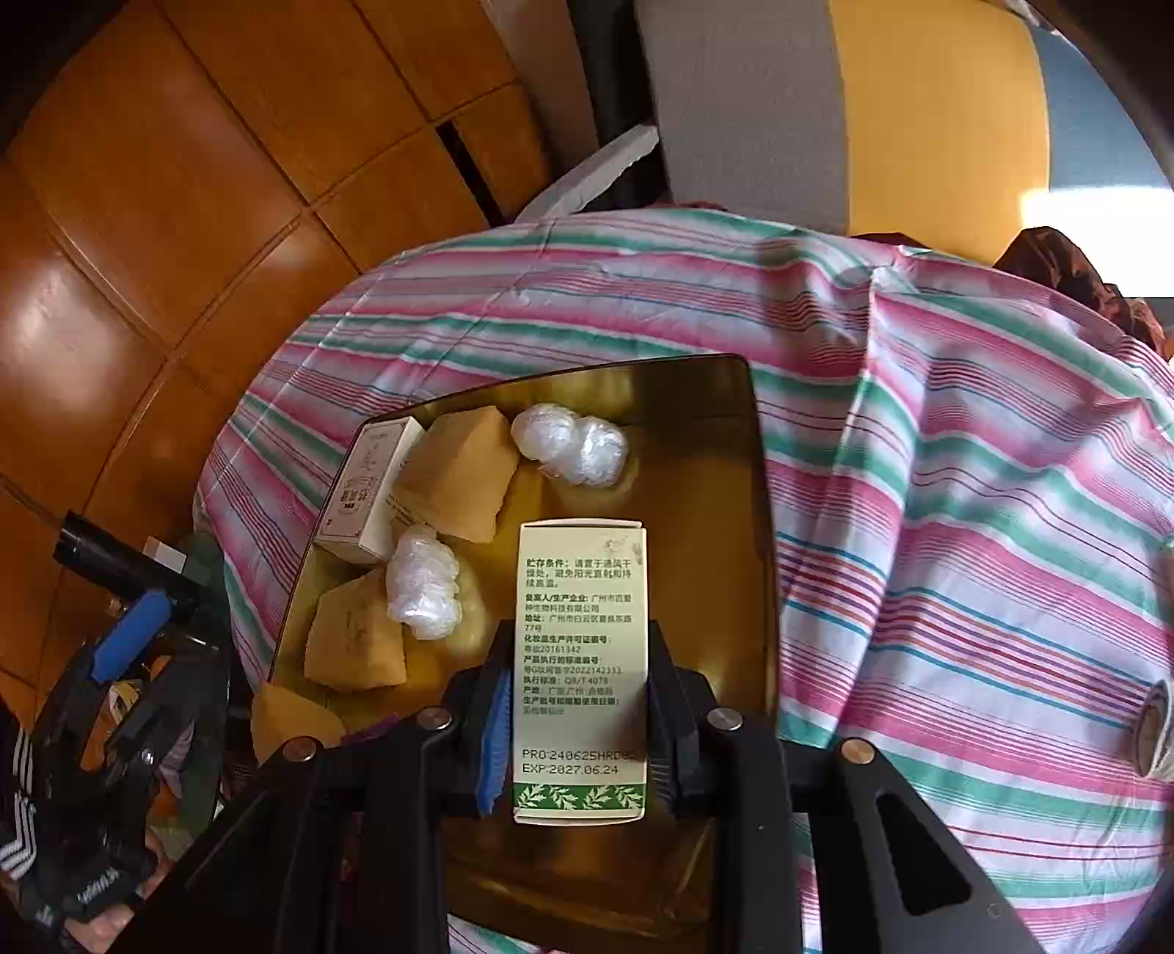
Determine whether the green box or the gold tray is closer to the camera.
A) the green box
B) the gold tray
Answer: A
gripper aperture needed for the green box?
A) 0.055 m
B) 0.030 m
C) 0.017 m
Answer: B
